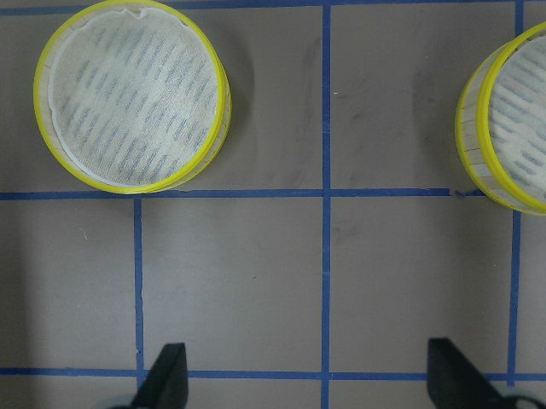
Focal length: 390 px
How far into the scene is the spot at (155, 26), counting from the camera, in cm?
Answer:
45.1cm
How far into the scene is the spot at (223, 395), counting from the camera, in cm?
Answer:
51.7cm
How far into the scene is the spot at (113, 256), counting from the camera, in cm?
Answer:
51.4cm
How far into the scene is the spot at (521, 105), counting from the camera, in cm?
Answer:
46.7cm
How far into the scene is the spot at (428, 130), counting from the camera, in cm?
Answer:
49.3cm
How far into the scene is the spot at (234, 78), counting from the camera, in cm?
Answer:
49.6cm
